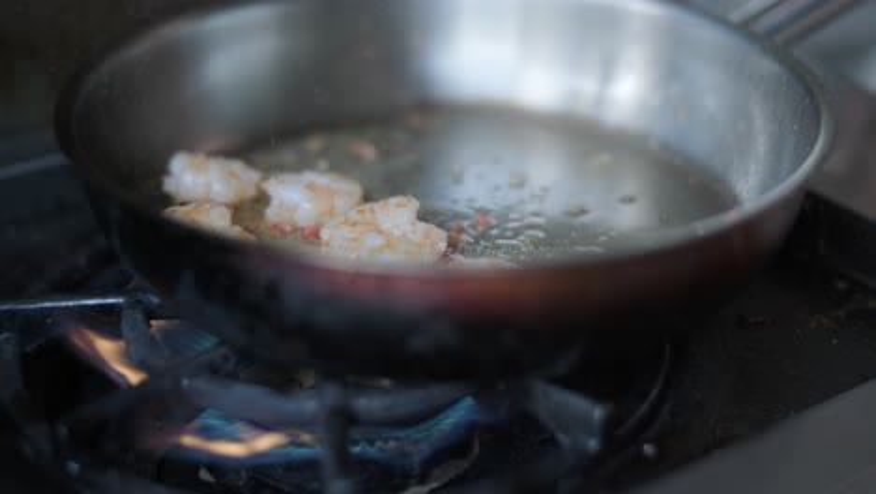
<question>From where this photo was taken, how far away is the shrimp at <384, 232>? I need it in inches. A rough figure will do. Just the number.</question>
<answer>20</answer>
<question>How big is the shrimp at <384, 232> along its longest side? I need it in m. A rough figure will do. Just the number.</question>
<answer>0.04</answer>
